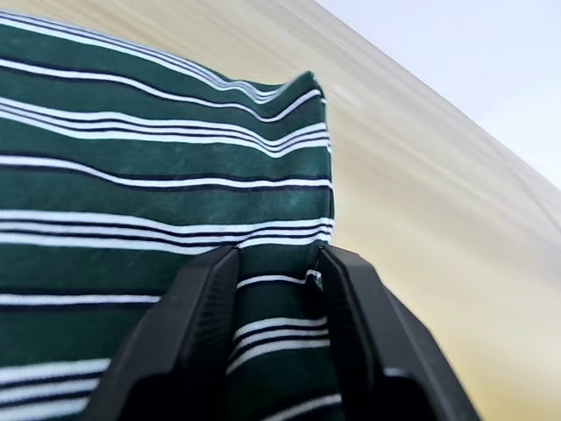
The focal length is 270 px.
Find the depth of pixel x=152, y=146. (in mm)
Roughly 105mm
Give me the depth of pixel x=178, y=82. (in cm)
Roughly 12.8cm
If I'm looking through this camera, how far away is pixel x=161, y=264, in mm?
Roughly 86mm
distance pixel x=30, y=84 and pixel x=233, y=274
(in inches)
Roughly 4.1in
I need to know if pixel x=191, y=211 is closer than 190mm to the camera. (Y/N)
Y
